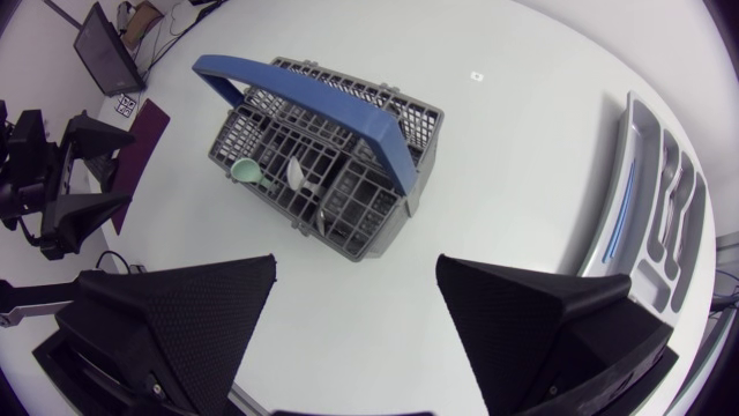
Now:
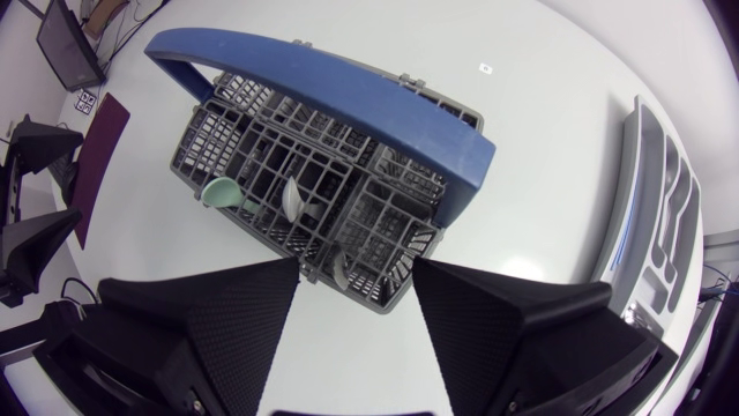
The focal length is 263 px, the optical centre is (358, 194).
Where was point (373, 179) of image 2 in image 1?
[353, 160]
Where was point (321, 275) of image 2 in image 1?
[312, 230]
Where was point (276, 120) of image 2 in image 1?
[289, 120]
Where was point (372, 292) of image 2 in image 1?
[347, 243]
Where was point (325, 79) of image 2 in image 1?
[297, 88]
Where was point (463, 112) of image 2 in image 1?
[426, 109]
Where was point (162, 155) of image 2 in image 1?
[198, 149]
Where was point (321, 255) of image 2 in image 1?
[313, 215]
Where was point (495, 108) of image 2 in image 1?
[483, 110]
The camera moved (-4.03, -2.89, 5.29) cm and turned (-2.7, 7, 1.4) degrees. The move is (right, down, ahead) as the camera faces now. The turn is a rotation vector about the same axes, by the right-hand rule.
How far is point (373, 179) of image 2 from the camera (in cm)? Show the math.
In image 1: (353, 160)
Lens distortion: small
Corrected for the turn = (353, 160) rotated by (2.7, -7, -1.4) degrees = (319, 147)
Shift in x = 319 - 373 = -54 px
Pixels from centre = 319 - 358 = -39 px
Depth = (focal length * move right - pixels from centre * move ahead) / shift = (263 * (-4.03) - (-39) * 5.29) / (-54) = (-1059.89 - (-206.31)) / (-54) = -853.58 / (-54) = 15.8 cm
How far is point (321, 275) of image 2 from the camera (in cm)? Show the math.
In image 1: (312, 230)
Lens distortion: small
Corrected for the turn = (312, 230) rotated by (2.7, -7, -1.4) degrees = (279, 220)
Shift in y = 220 - 275 = -55 px
Pixels from centre = 220 - 194 = 26 px
Depth = (focal length * move down - pixels from centre * move ahead) / shift = (263 * (-2.89) - 26 * 5.29) / (-55) = (-760.07 - 137.54) / (-55) = -897.61 / (-55) = 16.3 cm
